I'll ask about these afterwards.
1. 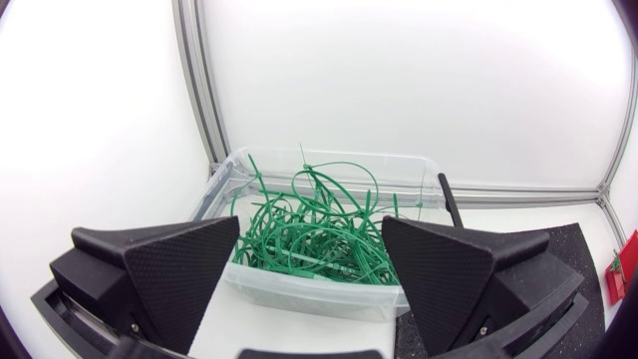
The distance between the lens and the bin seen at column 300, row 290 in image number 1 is 15.2 cm.
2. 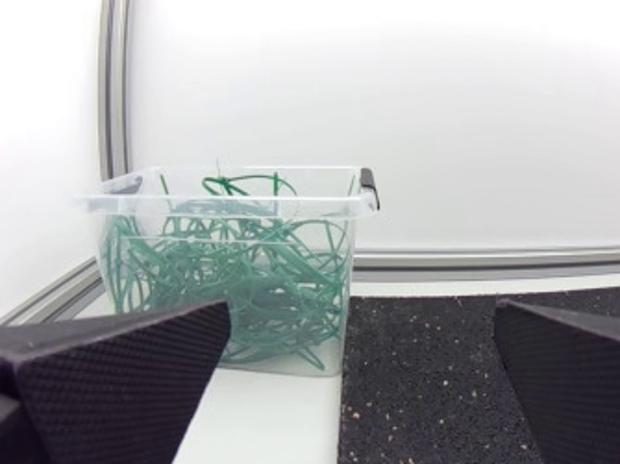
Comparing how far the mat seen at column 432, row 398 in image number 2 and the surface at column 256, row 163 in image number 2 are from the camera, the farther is the surface at column 256, row 163 in image number 2.
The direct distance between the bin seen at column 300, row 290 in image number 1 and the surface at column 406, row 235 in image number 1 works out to 10.2 cm.
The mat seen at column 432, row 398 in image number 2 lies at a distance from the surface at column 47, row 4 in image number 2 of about 62.8 cm.
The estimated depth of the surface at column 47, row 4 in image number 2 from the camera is 41.1 cm.
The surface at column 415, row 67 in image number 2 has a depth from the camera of 55.8 cm.
